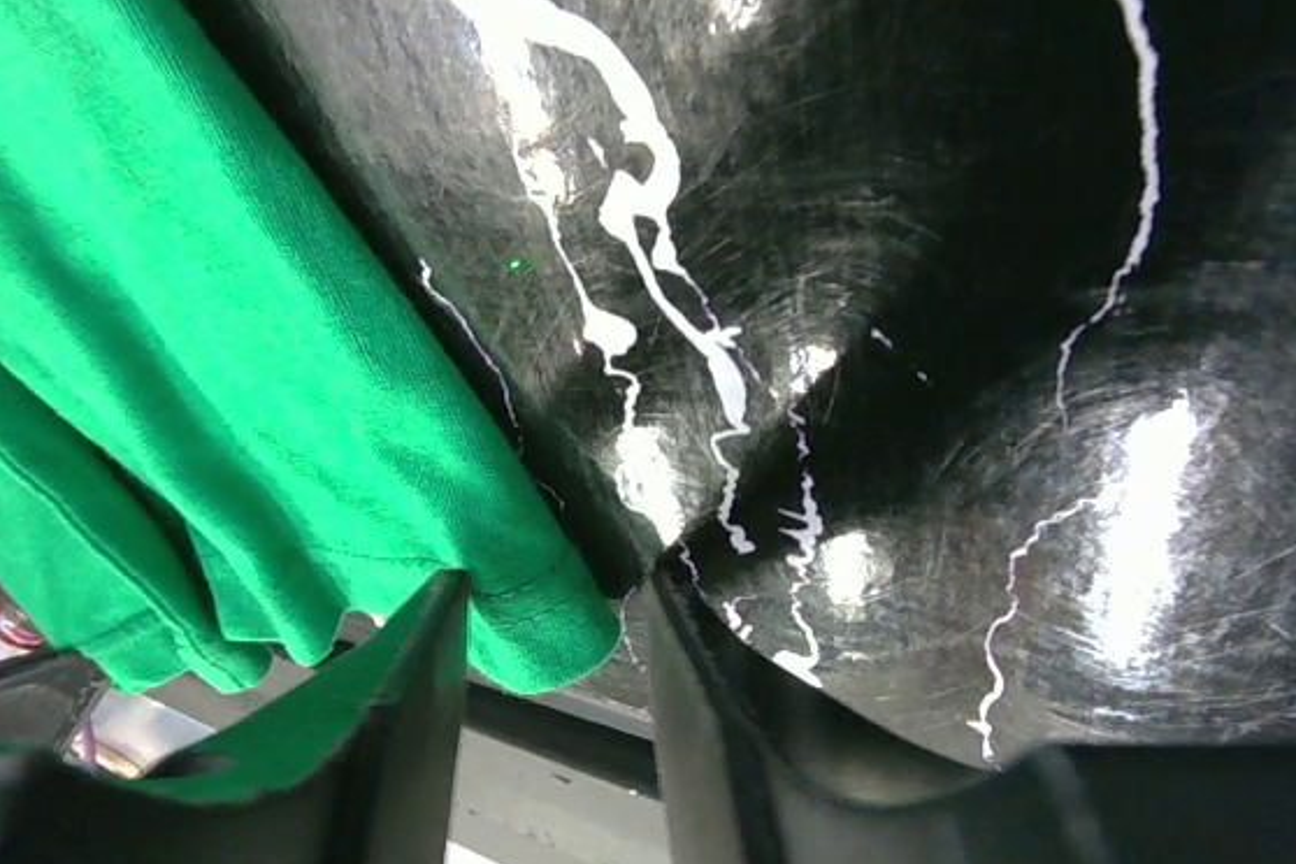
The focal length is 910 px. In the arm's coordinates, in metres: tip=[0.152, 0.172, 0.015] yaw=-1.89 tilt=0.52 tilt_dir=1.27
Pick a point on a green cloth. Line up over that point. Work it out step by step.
Green cloth: at (98, 307)
Going straight down, the gripper lands at: (553, 592)
Error right in the image ≈ -0.091 m
Error up in the image ≈ 0.025 m
Image right, in the arm's axes = (cos(yaw), sin(yaw)) = (cos(-1.89), sin(-1.89)) = (-0.314, -0.949)
Image up, in the arm's axes = (-sin(yaw), cos(yaw)) = (0.949, -0.314)
Move = error right · image right + error up · image up = -0.091 · (-0.314, -0.949) + 0.025 · (0.949, -0.314) = (0.052, 0.079) m
New position = tip + move = (0.152, 0.172) + (0.052, 0.079) = (0.204, 0.251) m
Length of the move = √(0.052² + 0.079²) = 0.095 m
Already lined up (within 0.02 m)? 0.095 ≥ 0.02, so no
